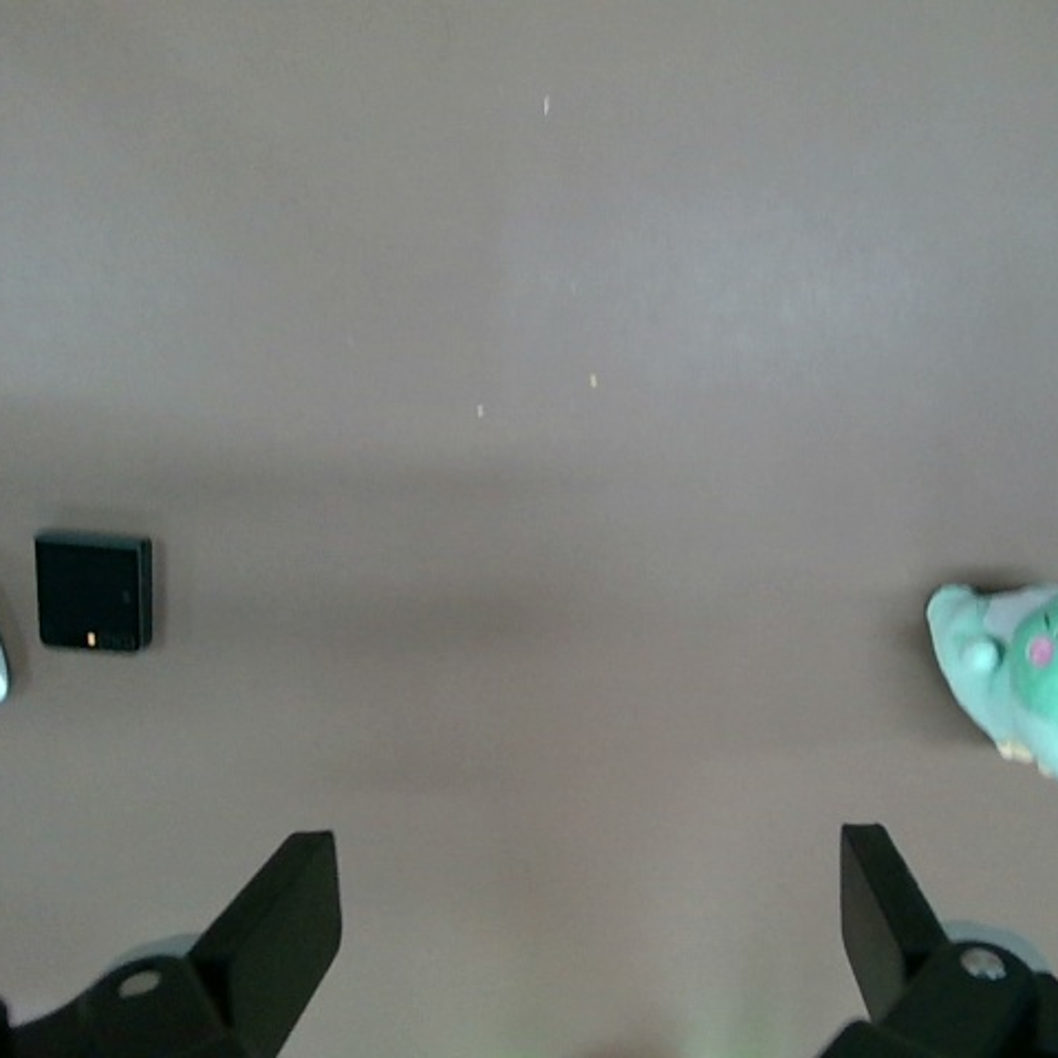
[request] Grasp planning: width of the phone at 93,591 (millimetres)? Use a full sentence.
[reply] The phone at 93,591 is approximately 78 millimetres in width.
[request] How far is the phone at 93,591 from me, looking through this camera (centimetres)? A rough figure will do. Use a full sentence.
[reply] The phone at 93,591 is at a depth of 59 centimetres.
